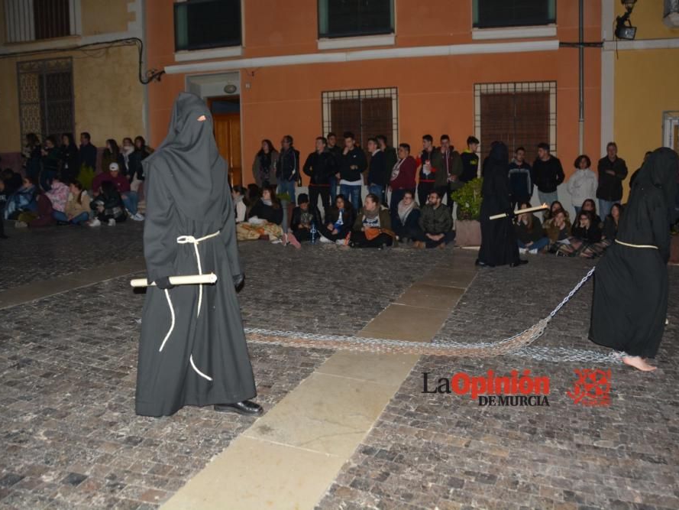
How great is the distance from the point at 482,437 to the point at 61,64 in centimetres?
1776

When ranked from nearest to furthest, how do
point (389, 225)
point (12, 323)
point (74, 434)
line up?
point (74, 434), point (12, 323), point (389, 225)

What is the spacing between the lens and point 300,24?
16.5 meters

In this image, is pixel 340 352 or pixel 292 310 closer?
pixel 340 352

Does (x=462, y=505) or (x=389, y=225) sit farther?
(x=389, y=225)

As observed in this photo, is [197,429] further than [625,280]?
No

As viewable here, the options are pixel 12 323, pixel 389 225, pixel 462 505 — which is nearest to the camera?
pixel 462 505

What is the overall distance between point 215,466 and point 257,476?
0.27 metres

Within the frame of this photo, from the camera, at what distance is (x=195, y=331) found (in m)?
4.46

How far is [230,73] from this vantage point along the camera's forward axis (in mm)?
17286

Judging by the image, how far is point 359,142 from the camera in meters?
16.1

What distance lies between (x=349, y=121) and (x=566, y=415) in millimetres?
12345

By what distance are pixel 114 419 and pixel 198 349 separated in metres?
0.74

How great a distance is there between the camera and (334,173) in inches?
565

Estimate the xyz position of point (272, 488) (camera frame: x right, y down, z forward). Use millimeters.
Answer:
(-354, 1232, 3698)

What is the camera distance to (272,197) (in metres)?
13.7

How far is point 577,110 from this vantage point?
1499cm

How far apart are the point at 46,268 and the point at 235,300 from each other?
636cm

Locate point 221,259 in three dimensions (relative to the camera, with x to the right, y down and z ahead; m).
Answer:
(-0.78, 0.03, 4.60)

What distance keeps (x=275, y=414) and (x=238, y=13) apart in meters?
14.3

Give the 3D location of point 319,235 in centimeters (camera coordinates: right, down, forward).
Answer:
(-37, -36, 1304)

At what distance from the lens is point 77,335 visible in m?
6.51

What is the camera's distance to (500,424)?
177 inches
